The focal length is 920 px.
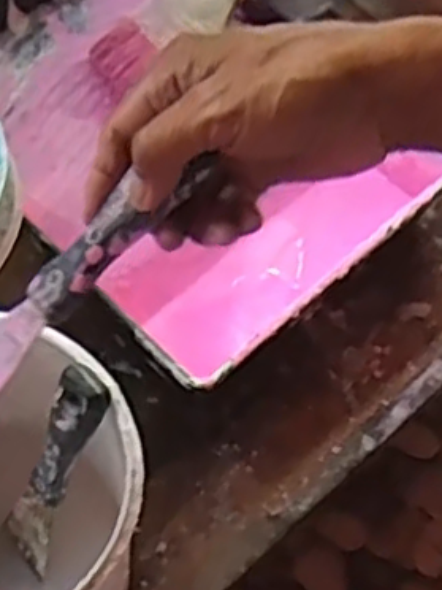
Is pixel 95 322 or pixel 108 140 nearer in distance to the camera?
pixel 108 140

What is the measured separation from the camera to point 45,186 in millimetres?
716

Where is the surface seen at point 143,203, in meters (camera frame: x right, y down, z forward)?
(-0.031, -0.035, 0.371)

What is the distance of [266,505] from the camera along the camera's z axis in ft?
2.114

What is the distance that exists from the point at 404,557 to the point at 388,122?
3.811ft

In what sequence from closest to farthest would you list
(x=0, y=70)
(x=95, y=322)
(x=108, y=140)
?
1. (x=108, y=140)
2. (x=95, y=322)
3. (x=0, y=70)

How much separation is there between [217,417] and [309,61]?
1.222 ft

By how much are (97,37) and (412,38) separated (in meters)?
0.481

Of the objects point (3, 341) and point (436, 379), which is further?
point (436, 379)

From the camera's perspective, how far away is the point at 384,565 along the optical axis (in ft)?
4.575

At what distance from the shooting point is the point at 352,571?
138.4cm

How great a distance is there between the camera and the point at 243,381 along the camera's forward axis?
2.263ft

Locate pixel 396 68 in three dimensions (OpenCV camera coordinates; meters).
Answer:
(0.061, -0.078, 0.349)

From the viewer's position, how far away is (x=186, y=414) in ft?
2.205

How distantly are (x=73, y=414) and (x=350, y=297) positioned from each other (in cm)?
33.3

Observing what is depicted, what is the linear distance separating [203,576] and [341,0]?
1.885ft

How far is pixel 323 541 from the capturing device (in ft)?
4.587

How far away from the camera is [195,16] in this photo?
2.521 feet

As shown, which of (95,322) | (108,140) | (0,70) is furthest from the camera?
(0,70)

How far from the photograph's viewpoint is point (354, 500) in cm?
143.6

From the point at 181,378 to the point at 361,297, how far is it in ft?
0.669

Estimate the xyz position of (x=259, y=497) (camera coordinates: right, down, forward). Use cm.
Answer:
(2.7, 14.2, 64.5)

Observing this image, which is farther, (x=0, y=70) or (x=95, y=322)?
(x=0, y=70)
